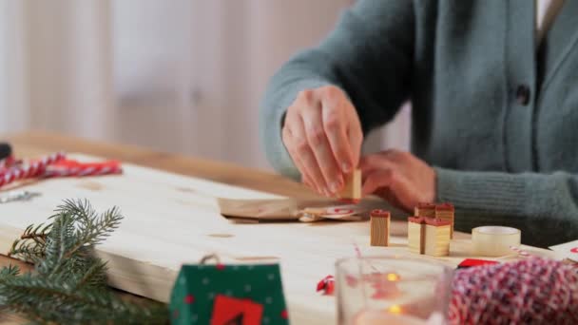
(1) Give me the longest visible dimension of the adhesive tape roll seen at (494, 240).
1. 0.044 meters
2. 0.029 meters
Solution: 1. 0.044 meters
(2) How far is the adhesive tape roll seen at (494, 240) from me, looking through this camera?
1. 0.607 meters
2. 1.132 meters
3. 0.325 meters
Solution: 2. 1.132 meters
